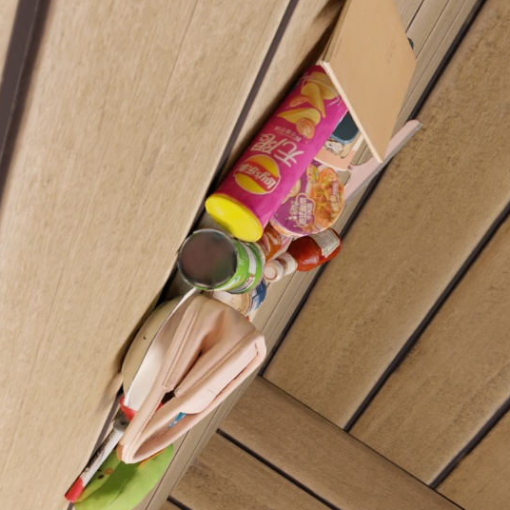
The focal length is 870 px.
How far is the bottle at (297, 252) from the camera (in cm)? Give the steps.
Edges: (263, 270), (341, 241)
Physical size parallel to the image plane ≈ 13.4 cm
Size in the image = sqrt((341 - 263)^2 + (270 - 241)^2) = 83 px
Depth = focal length * physical size / size in the image = 870 * 13.4 / 83 = 140.5 cm
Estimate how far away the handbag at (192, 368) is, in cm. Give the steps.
Edges: (119, 458), (253, 324)
Physical size parallel to the image plane ≈ 23.6 cm
Size in the image = sqrt((253 - 119)^2 + (458 - 324)^2) = 190 px
Depth = focal length * physical size / size in the image = 870 * 23.6 / 190 = 108.1 cm
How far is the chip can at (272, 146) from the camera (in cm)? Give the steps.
Edges: (333, 85), (223, 230)
Physical size parallel to the image plane ≈ 20.3 cm
Size in the image = sqrt((333 - 223)^2 + (230 - 85)^2) = 182 px
Depth = focal length * physical size / size in the image = 870 * 20.3 / 182 = 97.0 cm
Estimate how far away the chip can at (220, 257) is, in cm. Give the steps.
Edges: (176, 261), (265, 261)
Physical size parallel to the image plane ≈ 10.9 cm
Size in the image = 265 - 176 = 89 px
Depth = focal length * physical size / size in the image = 870 * 10.9 / 89 = 106.6 cm
